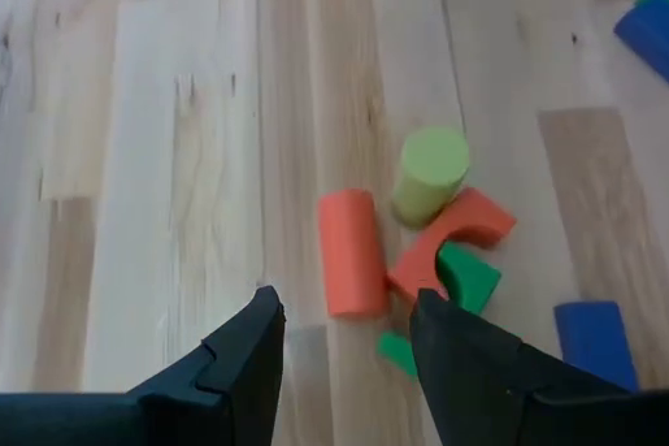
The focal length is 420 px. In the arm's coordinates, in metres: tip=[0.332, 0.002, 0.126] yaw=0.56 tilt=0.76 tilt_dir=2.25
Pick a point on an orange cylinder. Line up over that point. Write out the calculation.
Orange cylinder: pixel (351, 254)
Going straight down, the gripper lands at: (353, 364)
Error right in the image: about 0.001 m
Error up in the image: about 0.047 m
Image right, in the arm's axes = (cos(yaw), sin(yaw)) = (cos(0.56), sin(0.56)) = (0.847, 0.531)
Image up, in the arm's axes = (-sin(yaw), cos(yaw)) = (-0.531, 0.847)
Move = error right * image right + error up * image up = 0.001 * (0.847, 0.531) + 0.047 * (-0.531, 0.847) = (-0.024, 0.040) m
Goal = tip + move = (0.332, 0.002) + (-0.024, 0.040) = (0.308, 0.042) m
Distance to move = sqrt((-0.024)^2 + 0.040^2) = 0.047 m
Already lined up (within 0.02 m)? 0.047 >= 0.02, so no
